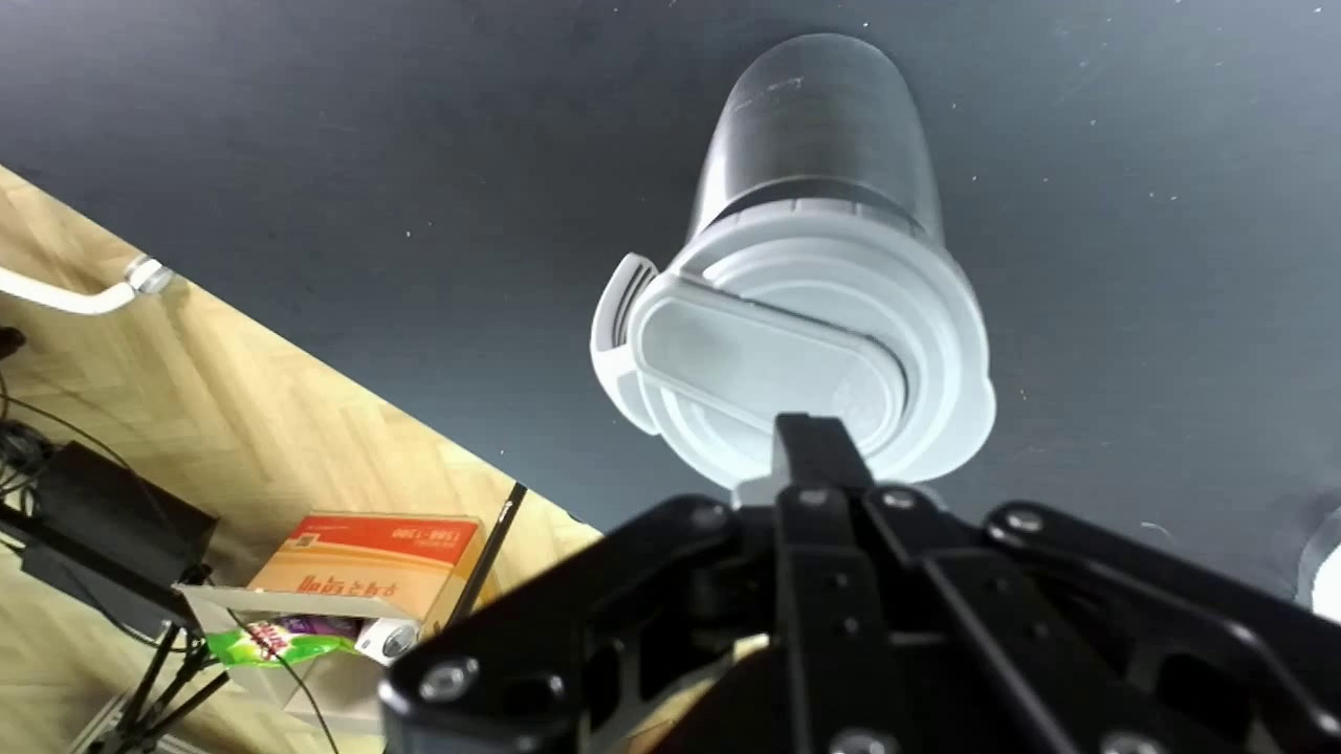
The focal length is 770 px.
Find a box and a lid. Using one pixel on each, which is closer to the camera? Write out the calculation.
Box: pixel (360, 563), depth ≈ 156.7 cm
Lid: pixel (808, 315), depth ≈ 18.3 cm
Depths: 18.3 < 156.7
Answer: lid
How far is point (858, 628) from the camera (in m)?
0.089
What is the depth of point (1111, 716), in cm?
7.3
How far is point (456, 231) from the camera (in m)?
0.462
